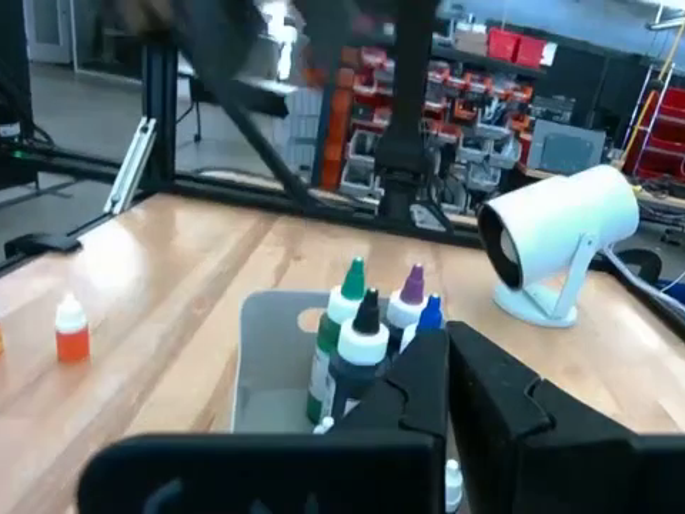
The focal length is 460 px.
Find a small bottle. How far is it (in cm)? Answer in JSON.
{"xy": [73, 334], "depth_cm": 32.0}
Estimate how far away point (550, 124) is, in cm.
217.1
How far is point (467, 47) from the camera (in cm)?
203.4
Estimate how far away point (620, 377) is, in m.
0.451
